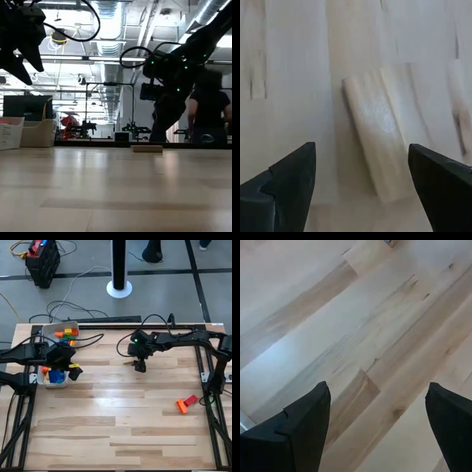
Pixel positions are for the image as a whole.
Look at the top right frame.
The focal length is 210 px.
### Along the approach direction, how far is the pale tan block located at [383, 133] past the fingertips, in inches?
1.1 inches

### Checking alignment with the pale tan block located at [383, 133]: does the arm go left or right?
right

